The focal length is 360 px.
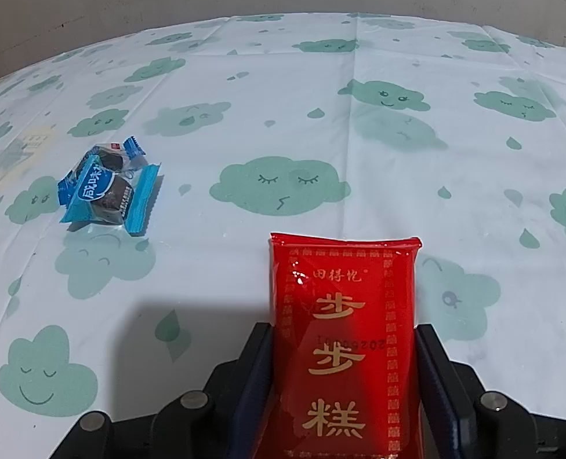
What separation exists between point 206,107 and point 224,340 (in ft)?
0.600

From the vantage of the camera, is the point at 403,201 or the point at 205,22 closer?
the point at 403,201

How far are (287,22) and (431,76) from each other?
222 mm

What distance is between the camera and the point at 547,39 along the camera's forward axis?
0.795 m

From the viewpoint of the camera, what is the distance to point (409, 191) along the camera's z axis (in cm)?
17.1

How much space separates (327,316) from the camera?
0.378 feet

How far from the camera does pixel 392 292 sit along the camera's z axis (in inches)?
4.61

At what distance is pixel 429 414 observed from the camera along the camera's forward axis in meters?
0.082

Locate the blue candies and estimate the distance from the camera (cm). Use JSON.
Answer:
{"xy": [107, 192], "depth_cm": 16.6}

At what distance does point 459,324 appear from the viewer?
0.121m

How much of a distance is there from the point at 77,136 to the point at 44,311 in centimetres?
16.9

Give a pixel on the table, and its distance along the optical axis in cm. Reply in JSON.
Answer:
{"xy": [464, 140], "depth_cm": 19.6}

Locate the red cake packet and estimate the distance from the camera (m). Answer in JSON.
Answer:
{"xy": [345, 348], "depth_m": 0.106}

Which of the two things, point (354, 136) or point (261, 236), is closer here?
point (261, 236)

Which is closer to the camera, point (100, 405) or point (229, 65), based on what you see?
point (100, 405)

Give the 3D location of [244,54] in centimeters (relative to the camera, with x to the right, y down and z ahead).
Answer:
(-4.3, -17.2, 32.1)

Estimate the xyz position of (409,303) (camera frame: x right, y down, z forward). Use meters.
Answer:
(0.042, 0.025, 0.113)

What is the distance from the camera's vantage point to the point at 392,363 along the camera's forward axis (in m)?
0.100

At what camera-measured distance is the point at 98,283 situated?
156mm

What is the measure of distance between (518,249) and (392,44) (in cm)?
26.4
